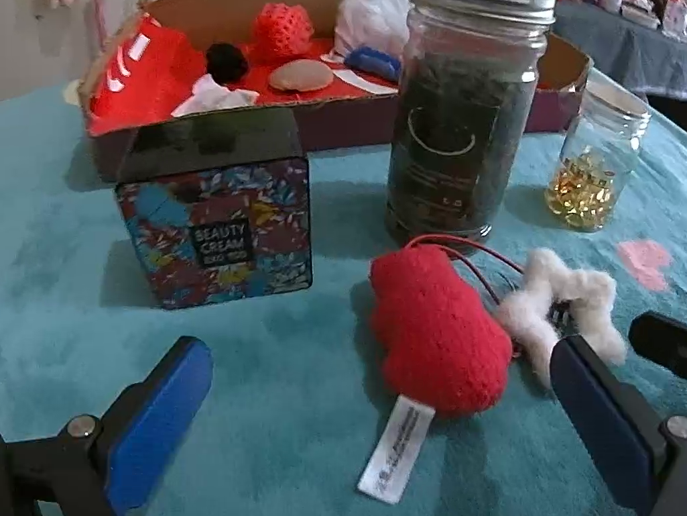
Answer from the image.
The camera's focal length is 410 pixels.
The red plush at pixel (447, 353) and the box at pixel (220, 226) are 8.9 cm apart.
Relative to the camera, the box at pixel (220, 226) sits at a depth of 13.8 cm.
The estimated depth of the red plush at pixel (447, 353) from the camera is 12.3 cm.
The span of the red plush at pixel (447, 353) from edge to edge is 3.9 cm.
